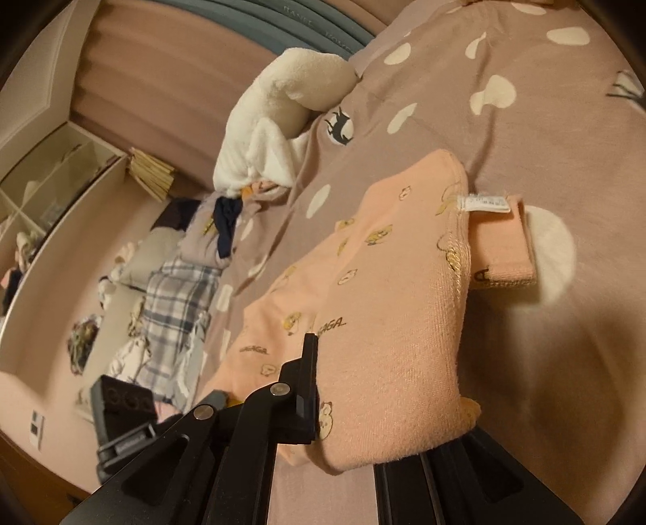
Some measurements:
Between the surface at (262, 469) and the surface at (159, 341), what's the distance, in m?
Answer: They're about 0.882 m apart.
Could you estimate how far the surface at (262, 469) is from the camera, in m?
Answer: It's roughly 0.043 m from the lens.
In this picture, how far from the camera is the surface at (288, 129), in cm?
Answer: Roughly 48.0 cm from the viewpoint.
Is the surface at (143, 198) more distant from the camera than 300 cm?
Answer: no
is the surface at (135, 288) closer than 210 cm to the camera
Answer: yes
